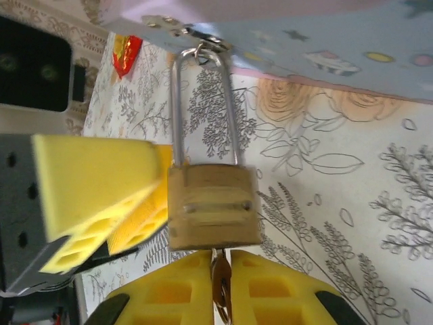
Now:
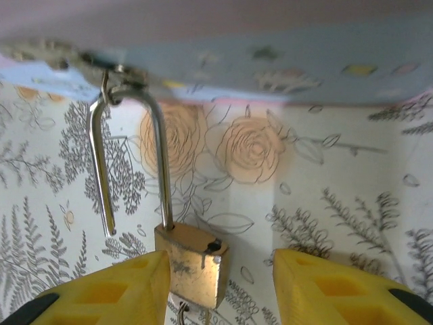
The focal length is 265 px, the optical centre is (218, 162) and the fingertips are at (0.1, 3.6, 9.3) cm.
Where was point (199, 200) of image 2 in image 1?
[307, 141]
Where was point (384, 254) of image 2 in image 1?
out of view
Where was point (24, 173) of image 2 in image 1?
[160, 127]
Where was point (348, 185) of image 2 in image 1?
out of view
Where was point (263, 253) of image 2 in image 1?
[369, 195]
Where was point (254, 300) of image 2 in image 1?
[351, 245]
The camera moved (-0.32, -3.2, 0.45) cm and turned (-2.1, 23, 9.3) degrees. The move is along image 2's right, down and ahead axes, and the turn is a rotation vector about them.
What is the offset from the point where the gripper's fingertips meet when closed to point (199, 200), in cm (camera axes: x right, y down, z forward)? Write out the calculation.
Match in image 1: (307, 141)
Lens distortion: small
Without the rotation = (307, 141) rotated by (2.1, -23, -9.3) degrees = (193, 127)
Shift in y = 127 - 200 = -73 px
Pixels from centre = 127 - 162 = -35 px
Depth = (focal length * move down - pixels from centre * move ahead) / shift = (265 * (-3.2) - (-35) * 0.45) / (-73) = (-848 - (-15.75)) / (-73) = -832.25 / (-73) = 11.4 cm
Right of the camera = (x - centre x) * depth / focal length = (199 - 218) * 11.4 / 265 = -0.8 cm
Down from the camera = (y - centre y) * depth / focal length = (200 - 162) * 11.4 / 265 = 1.6 cm
Offset = (right, down, depth) - fingertips = (-0.8, 1.6, 11.4) - (0.1, 3.6, 9.3) = (-0.9, -2.0, 2.1) cm
Between the fingers? no
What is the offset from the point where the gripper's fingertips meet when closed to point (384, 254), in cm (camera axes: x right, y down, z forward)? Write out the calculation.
Match in image 1: out of view, so can't triangulate
Estimated depth ~ 8.0 cm
Right of the camera = (x - centre x) * depth / focal length = (384 - 218) * 8.0 / 265 = 5.0 cm
Down from the camera = (y - centre y) * depth / focal length = (254 - 162) * 8.0 / 265 = 2.8 cm
Offset = (right, down, depth) - fingertips = (5.0, 2.8, 8.0) - (0.1, 3.6, 9.3) = (4.9, -0.8, -1.3) cm
Between the fingers? maybe
